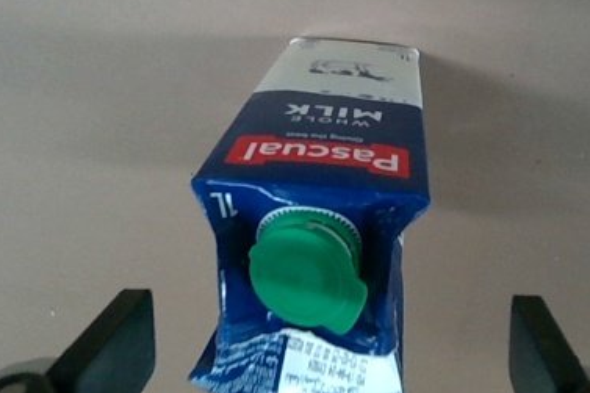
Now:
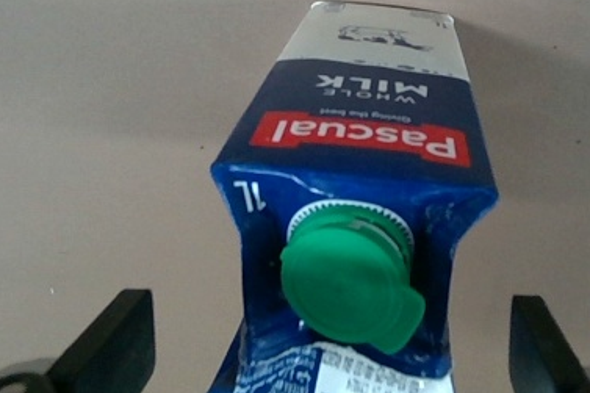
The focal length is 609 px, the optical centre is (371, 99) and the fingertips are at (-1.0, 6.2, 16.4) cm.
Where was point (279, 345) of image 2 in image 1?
[250, 331]
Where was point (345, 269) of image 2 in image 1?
[302, 264]
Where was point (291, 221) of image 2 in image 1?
[259, 225]
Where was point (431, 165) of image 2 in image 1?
[376, 177]
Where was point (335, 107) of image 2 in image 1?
[299, 130]
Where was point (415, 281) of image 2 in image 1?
[362, 273]
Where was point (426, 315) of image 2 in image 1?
[369, 301]
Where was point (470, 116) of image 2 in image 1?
[416, 136]
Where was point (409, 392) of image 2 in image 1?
[359, 369]
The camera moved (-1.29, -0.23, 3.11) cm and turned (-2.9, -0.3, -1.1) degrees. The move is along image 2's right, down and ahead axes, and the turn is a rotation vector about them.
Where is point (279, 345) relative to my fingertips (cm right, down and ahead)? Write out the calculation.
In image 1: (250, 331)
Lens distortion: small
Corrected for the turn = (250, 331) rotated by (2.9, 0.3, 1.1) degrees = (251, 294)
Shift in y = 294 − 345 = -51 px
Pixels from centre = 294 − 99 = 195 px
Depth = (focal length × move down − pixels from centre × move ahead) / shift = (609 × (-0.23) − 195 × 3.11) / (-51) = (-140.07 − 606.45) / (-51) = -746.52 / (-51) = 14.6 cm
Right of the camera = (x − centre x) × depth / focal length = (279 − 371) × 14.6 / 609 = -2.2 cm
Down from the camera = (y − centre y) × depth / focal length = (345 − 99) × 14.6 / 609 = 5.9 cm
From the fingertips = (right, down, depth) − fingertips = (-2.2, 5.9, 14.6) − (-1.0, 6.2, 16.4) = (-1.2, -0.3, -1.8) cm
Between the fingers? yes
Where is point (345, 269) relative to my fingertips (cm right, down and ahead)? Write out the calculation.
In image 1: (302, 264)
Lens distortion: small
Corrected for the turn = (302, 264) rotated by (2.9, 0.3, 1.1) degrees = (303, 230)
Shift in x = 303 − 345 = -42 px
Pixels from centre = 303 − 371 = -68 px
Depth = (focal length × move right − pixels from centre × move ahead) / shift = (609 × (-1.29) − (-68) × 3.11) / (-42) = (-785.61 − (-211.48)) / (-42) = -574.13 / (-42) = 13.7 cm
Right of the camera = (x − centre x) × depth / focal length = (345 − 371) × 13.7 / 609 = -0.6 cm
Down from the camera = (y − centre y) × depth / focal length = (269 − 99) × 13.7 / 609 = 3.8 cm
From the fingertips = (right, down, depth) − fingertips = (-0.6, 3.8, 13.7) − (-1.0, 6.2, 16.4) = (0.4, -2.4, -2.7) cm
Between the fingers? no
